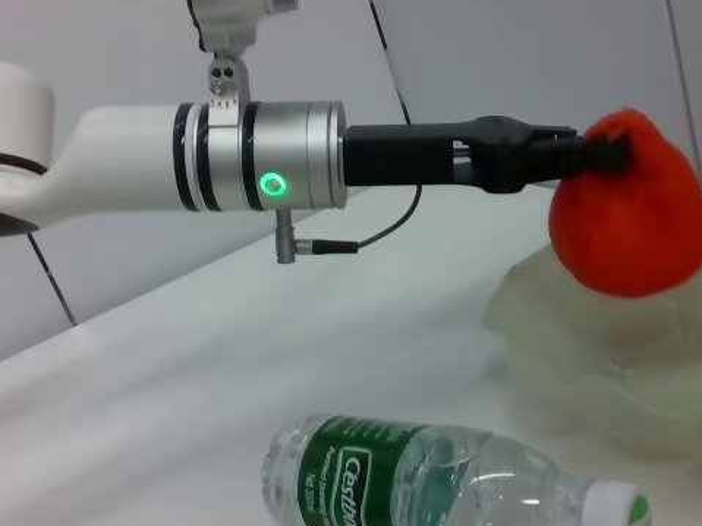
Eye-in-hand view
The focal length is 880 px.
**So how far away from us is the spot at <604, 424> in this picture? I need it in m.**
0.447 m

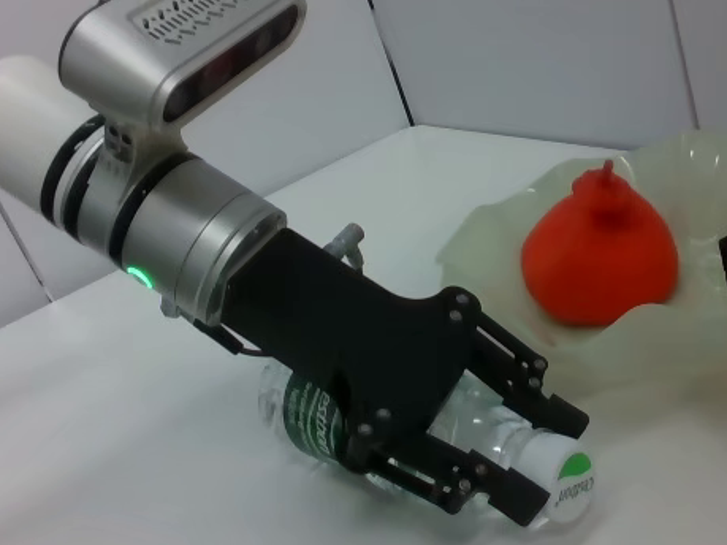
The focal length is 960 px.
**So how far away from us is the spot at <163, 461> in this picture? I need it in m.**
0.556 m

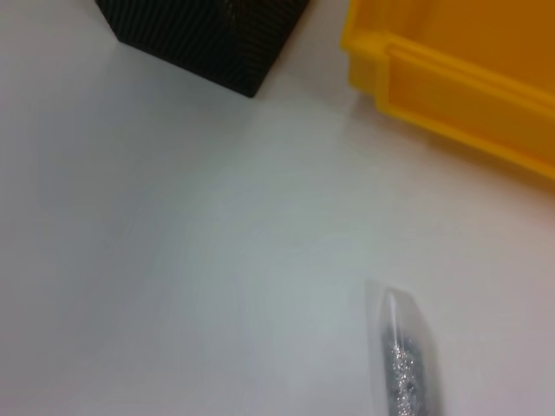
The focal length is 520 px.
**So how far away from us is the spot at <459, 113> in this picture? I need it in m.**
0.180 m

